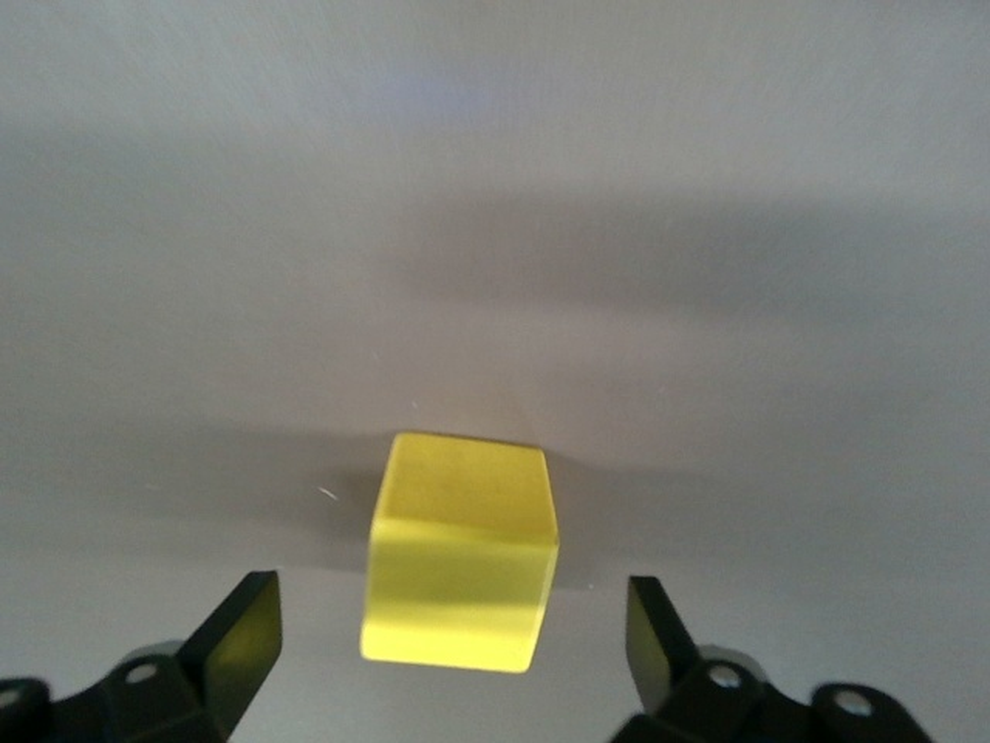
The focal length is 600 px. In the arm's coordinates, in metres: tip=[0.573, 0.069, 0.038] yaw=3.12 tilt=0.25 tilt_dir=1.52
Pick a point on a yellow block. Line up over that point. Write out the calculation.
Yellow block: at (460, 551)
Spot straight below the gripper: (459, 591)
Error right in the picture ≈ 0.002 m
Error up in the picture ≈ 0.016 m
Picture right, in the arm's axes = (cos(yaw), sin(yaw)) = (cos(3.12), sin(3.12)) = (-1.000, 0.022)
Picture up, in the arm's axes = (-sin(yaw), cos(yaw)) = (-0.022, -1.000)
Move = error right × picture right + error up × picture up = 0.002 × (-1.000, 0.022) + 0.016 × (-0.022, -1.000) = (-0.002, -0.016) m
Goal = tip + move = (0.573, 0.069) + (-0.002, -0.016) = (0.571, 0.053) m
Length of the move = √((-0.002)² + (-0.016)²) = 0.016 m
Lined up before moving (within 0.02 m)? 0.016 < 0.02, so yes
